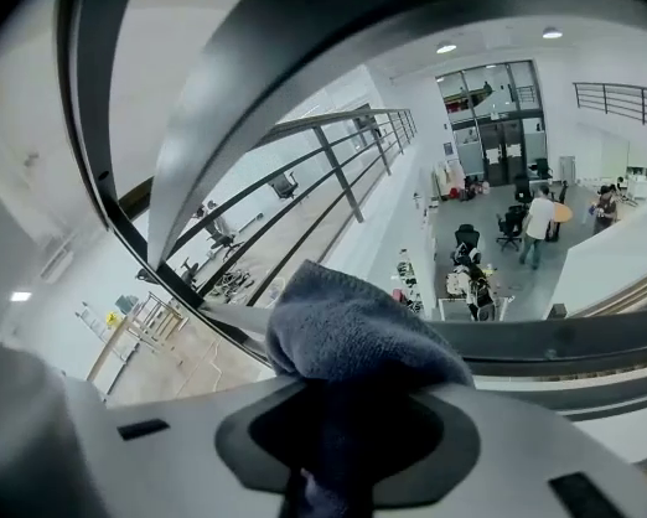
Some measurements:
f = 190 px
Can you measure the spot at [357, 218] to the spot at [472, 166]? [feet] roughly 23.8 feet
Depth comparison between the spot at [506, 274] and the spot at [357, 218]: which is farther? the spot at [506, 274]
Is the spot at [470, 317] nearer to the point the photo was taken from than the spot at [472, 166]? yes
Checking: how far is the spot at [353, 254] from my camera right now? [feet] roughly 4.2 feet
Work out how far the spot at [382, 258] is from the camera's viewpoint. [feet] roughly 4.1 feet
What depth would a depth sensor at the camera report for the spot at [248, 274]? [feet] roughly 8.2 feet
